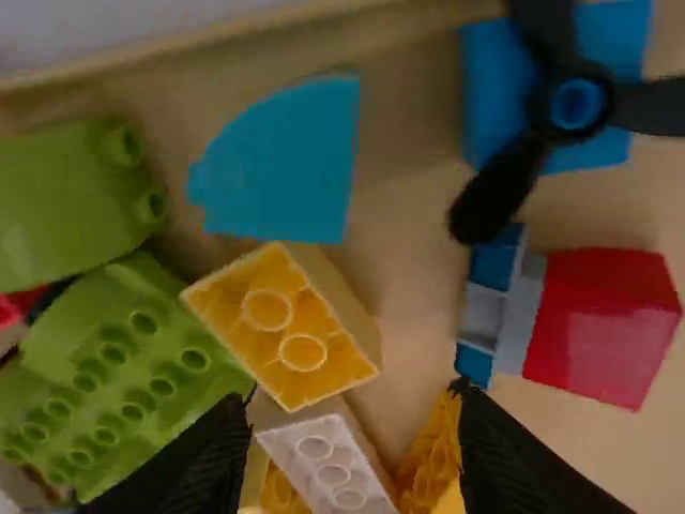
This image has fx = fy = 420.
Which side of the red block seen at (599, 327) is its near side to the gripper, left or right, as the camera sees it?
left

In a mirrored copy of the camera image, which side of the white block seen at (326, 455) would the red block seen at (599, 327) appear on: right or left?
left

If the image is covered over from the top downward, is the white block seen at (326, 455) hidden before the red block seen at (599, 327)?
no

